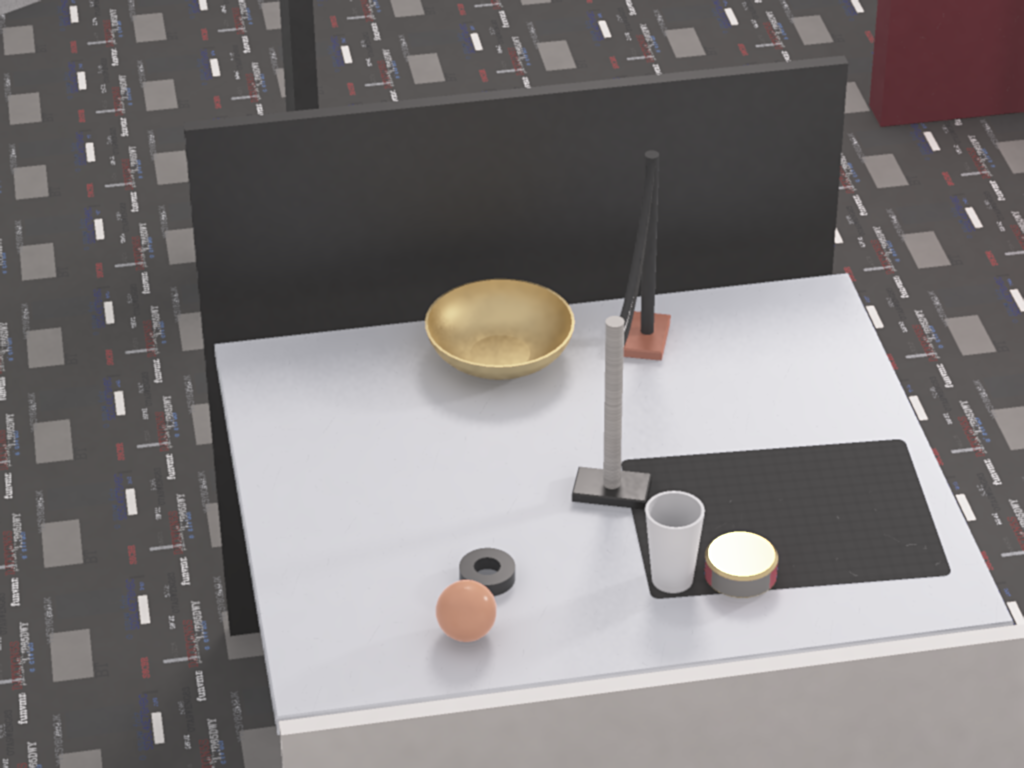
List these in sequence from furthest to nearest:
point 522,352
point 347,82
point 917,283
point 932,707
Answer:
point 347,82 → point 917,283 → point 522,352 → point 932,707

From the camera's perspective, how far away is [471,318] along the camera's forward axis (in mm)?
3747

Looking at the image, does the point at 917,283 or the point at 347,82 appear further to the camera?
the point at 347,82

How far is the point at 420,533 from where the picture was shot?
3430 mm

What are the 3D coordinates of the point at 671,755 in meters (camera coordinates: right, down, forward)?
(0.167, 0.389, 2.995)

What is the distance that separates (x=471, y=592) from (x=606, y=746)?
0.338 meters

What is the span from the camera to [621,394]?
3.387 meters

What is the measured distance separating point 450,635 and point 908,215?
2.026 m

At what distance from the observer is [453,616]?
3.235 meters

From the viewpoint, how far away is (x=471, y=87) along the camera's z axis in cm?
538.2

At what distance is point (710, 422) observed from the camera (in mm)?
3596

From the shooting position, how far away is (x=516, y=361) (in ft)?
12.117

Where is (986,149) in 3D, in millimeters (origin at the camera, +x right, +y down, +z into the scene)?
(864, -427, 5201)

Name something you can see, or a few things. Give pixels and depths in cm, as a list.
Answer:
- ball (466,610): 323.2 cm
- bowl (499,328): 374.8 cm

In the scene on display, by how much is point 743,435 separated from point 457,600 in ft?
1.708

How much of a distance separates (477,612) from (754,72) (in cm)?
91.6

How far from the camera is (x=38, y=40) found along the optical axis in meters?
5.530

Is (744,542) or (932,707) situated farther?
(744,542)
